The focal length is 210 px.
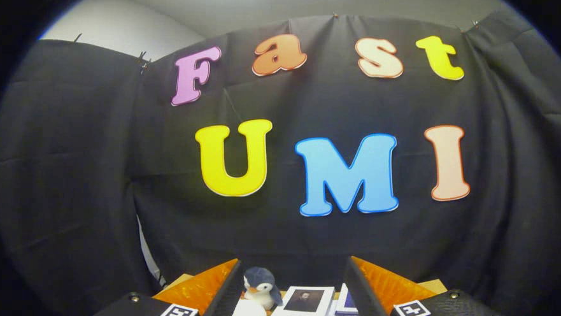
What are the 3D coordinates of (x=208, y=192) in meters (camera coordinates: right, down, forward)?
(-0.279, 0.147, 0.763)

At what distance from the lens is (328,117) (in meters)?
0.66

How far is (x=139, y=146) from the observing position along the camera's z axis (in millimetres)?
922

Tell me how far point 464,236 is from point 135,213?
5.290ft

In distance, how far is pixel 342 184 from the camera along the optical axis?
2.034 ft

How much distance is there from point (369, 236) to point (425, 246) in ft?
0.75

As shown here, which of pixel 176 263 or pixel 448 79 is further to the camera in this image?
pixel 176 263

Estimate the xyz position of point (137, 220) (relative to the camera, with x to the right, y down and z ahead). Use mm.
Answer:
(-849, 381, 962)

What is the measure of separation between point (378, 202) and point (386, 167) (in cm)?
12.8

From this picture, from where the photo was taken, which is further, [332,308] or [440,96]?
[440,96]

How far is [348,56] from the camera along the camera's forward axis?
2.188 feet

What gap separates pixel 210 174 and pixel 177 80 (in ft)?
1.95

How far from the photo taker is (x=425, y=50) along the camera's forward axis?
0.57 metres

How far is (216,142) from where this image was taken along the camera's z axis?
76.4 centimetres

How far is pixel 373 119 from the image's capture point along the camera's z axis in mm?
616

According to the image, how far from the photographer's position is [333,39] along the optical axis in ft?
2.28

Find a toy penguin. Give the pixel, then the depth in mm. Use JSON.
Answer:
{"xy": [261, 288], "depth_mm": 468}

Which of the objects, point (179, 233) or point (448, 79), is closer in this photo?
point (448, 79)
